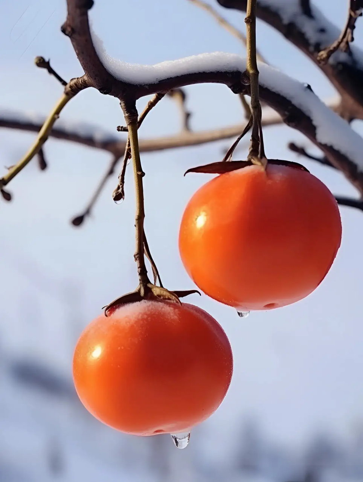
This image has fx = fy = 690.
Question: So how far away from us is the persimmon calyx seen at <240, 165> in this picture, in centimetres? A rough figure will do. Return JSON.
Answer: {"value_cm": 30}

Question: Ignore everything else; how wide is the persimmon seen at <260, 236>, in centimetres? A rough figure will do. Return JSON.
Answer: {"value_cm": 7}

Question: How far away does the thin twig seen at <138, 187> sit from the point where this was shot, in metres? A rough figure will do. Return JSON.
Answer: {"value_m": 0.30}

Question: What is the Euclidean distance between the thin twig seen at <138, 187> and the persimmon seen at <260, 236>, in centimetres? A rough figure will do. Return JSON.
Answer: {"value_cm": 6}

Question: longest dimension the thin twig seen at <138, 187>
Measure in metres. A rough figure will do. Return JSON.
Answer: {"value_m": 0.08}

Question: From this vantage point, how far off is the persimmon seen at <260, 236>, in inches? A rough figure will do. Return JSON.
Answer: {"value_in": 11}

